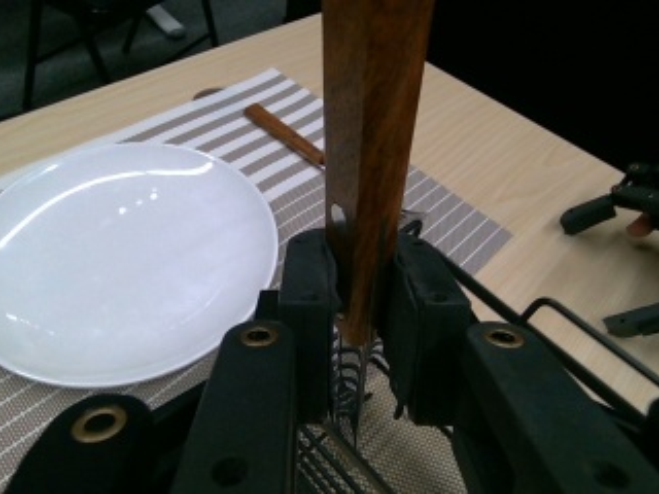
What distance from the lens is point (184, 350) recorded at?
10.09 inches

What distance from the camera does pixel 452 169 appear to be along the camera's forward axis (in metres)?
0.414

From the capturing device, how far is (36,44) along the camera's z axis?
3.639ft

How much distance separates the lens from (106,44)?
1591 mm

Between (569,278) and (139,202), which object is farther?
(569,278)

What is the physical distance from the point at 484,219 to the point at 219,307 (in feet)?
0.765

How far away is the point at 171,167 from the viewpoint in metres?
0.350

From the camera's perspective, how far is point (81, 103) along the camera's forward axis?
0.406m

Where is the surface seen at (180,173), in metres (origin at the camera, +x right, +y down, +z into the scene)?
(-0.118, -0.058, 0.349)

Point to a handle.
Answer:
(373, 124)

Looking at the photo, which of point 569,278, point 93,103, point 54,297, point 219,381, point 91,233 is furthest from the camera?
point 93,103

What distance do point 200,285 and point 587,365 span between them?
10.50 inches

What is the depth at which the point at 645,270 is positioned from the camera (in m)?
0.366

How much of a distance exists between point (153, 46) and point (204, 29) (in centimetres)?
22.0

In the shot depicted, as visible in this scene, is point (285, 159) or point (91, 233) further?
point (285, 159)

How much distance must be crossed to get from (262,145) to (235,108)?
0.060 metres

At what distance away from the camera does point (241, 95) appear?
44.3 cm

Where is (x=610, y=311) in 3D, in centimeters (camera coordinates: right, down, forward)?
(21.0, 4.9, 33.8)
